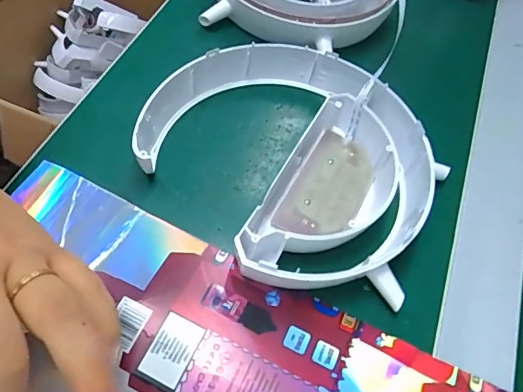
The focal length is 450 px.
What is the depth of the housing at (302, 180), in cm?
26.6
